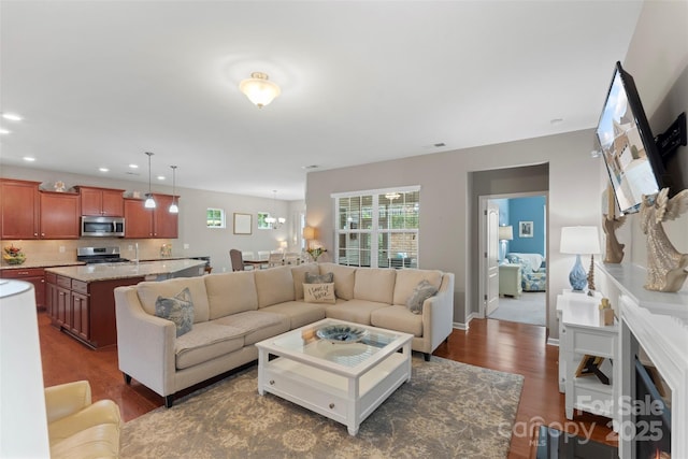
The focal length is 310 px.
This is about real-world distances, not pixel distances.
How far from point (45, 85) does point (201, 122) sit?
1261 millimetres

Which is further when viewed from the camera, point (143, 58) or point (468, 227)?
point (468, 227)

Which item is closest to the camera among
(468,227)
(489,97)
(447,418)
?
(447,418)

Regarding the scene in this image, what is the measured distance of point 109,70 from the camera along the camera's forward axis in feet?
7.88

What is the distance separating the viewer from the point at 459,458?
6.31ft

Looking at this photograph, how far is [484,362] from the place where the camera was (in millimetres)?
3363

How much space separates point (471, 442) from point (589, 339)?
1.15 meters

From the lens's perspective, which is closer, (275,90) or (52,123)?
(275,90)

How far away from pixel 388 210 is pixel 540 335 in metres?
2.86

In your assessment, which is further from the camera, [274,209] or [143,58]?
[274,209]

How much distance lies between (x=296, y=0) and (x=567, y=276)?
410cm

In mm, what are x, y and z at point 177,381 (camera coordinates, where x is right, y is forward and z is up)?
(-1311, 2477, -1197)

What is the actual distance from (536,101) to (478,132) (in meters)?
0.92

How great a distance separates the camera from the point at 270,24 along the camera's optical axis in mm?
1894

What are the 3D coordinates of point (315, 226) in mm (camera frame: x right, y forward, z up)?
(-571, 6285, 65)

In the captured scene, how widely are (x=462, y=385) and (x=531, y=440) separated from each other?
2.41 ft

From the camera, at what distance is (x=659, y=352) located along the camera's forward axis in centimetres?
104

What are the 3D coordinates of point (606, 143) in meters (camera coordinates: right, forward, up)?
(1.52, 1.81, 0.50)

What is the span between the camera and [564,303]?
2.96m

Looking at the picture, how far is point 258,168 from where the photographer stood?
5922 mm

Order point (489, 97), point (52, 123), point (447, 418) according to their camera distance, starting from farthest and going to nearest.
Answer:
point (52, 123) → point (489, 97) → point (447, 418)

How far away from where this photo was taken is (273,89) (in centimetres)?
245

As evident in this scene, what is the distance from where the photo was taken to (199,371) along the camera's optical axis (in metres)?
2.63
